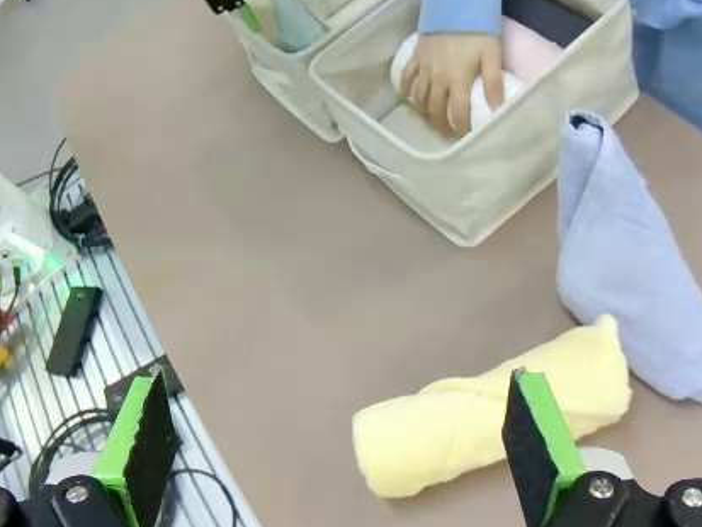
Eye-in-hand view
[INFO] camera depth of the spot at pixel column 383, row 483: 46.0 cm
[INFO] the spot at pixel column 155, row 226 depth from viewpoint: 75.7 cm
[INFO] shallower of the spot at pixel column 386, row 492 and the spot at pixel column 510, row 247: the spot at pixel column 386, row 492
[INFO] the spot at pixel column 19, row 99 distance to camera: 268.2 cm
[INFO] measured distance the spot at pixel column 510, row 247 to the spot at pixel column 383, row 483: 26.3 cm
[INFO] range to the spot at pixel column 435, row 434: 45.0 cm
[INFO] camera-to-spot at pixel column 400, row 369 distance: 57.0 cm
